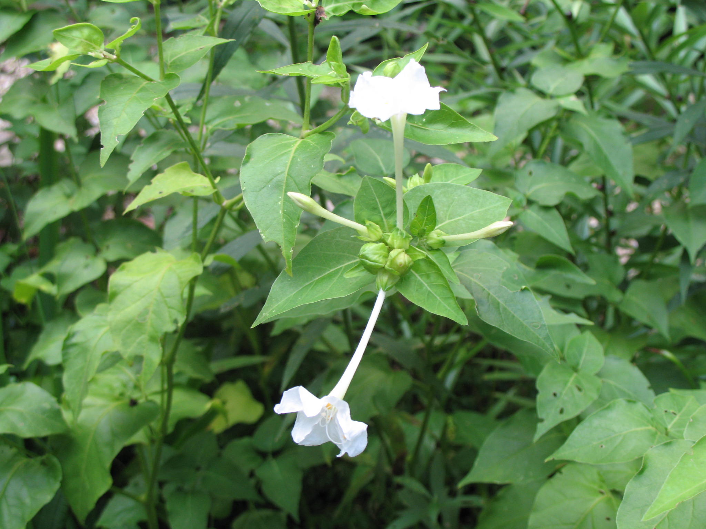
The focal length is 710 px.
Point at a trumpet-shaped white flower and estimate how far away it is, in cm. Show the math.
Position in the image: (331, 406)
Edge pixels: (311, 446), (383, 292)
Span in pixels = √((383 − 311)² + (446 − 292)²) = 170 px
True span ≈ 5.6 cm
Depth = focal length × true span ÷ span in pixels = 710 × 5.6 ÷ 170 = 23.4 cm
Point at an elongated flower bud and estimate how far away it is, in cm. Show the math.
Position in the image: (325, 212)
Edge pixels: (286, 193), (369, 234)
Span in pixels = √((369 − 286)² + (234 − 193)²) = 93 px
True span ≈ 3.2 cm
Depth = focal length × true span ÷ span in pixels = 710 × 3.2 ÷ 93 = 24.4 cm
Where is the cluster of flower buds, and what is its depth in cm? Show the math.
Position in the image: (387, 258)
Edge pixels: (375, 284), (401, 230)
Span in pixels = √((401 − 375)² + (284 − 230)²) = 60 px
True span ≈ 2.1 cm
Depth = focal length × true span ÷ span in pixels = 710 × 2.1 ÷ 60 = 24.9 cm
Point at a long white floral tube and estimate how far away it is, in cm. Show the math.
Position in the image: (359, 349)
Edge pixels: (338, 397), (383, 291)
Span in pixels = √((383 − 338)² + (397 − 291)²) = 115 px
True span ≈ 3.9 cm
Depth = focal length × true span ÷ span in pixels = 710 × 3.9 ÷ 115 = 24.1 cm
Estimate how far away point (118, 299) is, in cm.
30.0
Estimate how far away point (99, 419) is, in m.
0.348
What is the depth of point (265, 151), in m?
0.266
